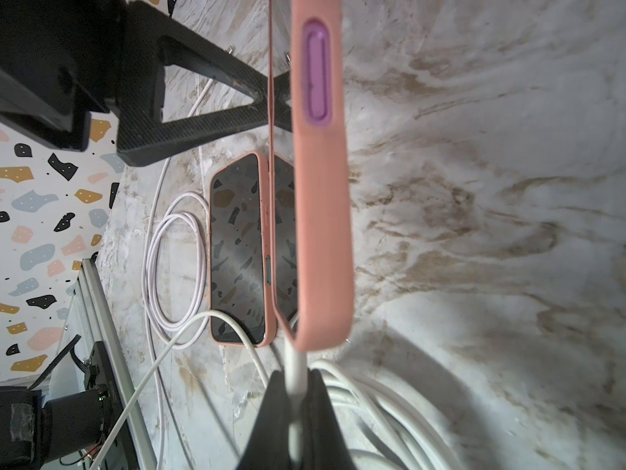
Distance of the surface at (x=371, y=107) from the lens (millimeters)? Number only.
174
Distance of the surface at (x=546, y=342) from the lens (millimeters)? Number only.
114
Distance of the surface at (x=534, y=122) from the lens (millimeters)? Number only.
126
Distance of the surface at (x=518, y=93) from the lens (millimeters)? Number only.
131
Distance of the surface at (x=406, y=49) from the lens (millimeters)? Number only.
165
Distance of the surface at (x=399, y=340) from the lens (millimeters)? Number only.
147
